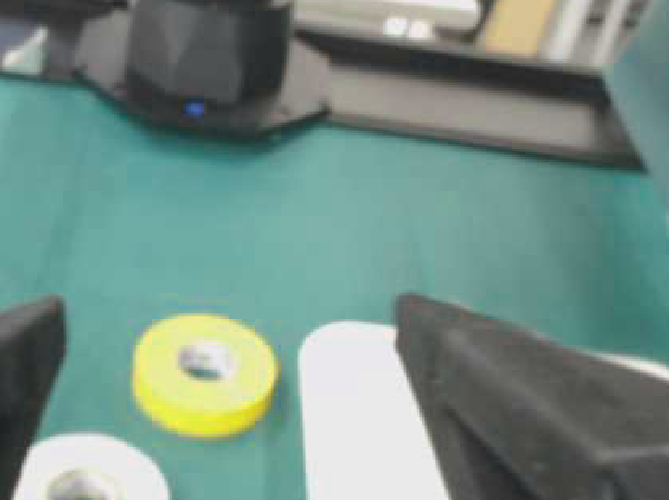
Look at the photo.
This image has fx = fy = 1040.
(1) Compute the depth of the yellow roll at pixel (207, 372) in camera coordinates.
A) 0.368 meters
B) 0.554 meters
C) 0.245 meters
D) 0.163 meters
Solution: B
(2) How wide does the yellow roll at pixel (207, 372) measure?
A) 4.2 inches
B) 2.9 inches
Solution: B
